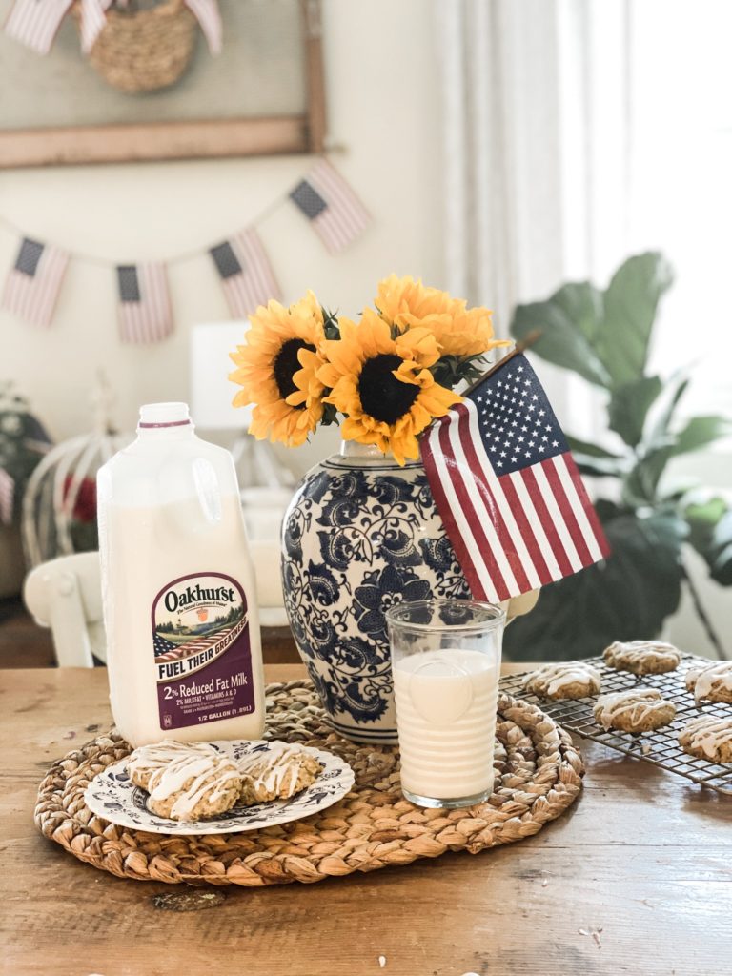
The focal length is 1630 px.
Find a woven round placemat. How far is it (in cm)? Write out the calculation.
Location: (332, 828)
Opposite edges: (43, 832), (578, 782)
Span in pixels = √((578 − 43)² + (832 − 782)²) = 537 px
True span ≈ 34.5 cm
Depth = focal length × true span / span in pixels = 1630 × 34.5 / 537 = 104.7 cm
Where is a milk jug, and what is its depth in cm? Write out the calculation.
Location: (176, 587)
Opposite edges: (159, 403), (194, 740)
Span in pixels = √((194 − 159)² + (740 − 403)²) = 339 px
True span ≈ 23.6 cm
Depth = focal length × true span / span in pixels = 1630 × 23.6 / 339 = 113.5 cm
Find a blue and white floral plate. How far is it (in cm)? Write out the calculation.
Location: (236, 820)
Opposite edges: (88, 806), (352, 784)
Span in pixels = √((352 − 88)² + (806 − 784)²) = 265 px
True span ≈ 16.9 cm
Depth = focal length × true span / span in pixels = 1630 × 16.9 / 265 = 104.0 cm
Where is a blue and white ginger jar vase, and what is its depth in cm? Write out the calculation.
Location: (361, 577)
Opposite edges: (350, 738), (370, 448)
Span in pixels = √((370 − 350)² + (738 − 448)²) = 291 px
True span ≈ 20.9 cm
Depth = focal length × true span / span in pixels = 1630 × 20.9 / 291 = 117.1 cm
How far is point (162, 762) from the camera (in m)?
1.066
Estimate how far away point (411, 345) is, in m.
1.124
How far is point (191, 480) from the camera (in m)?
1.149
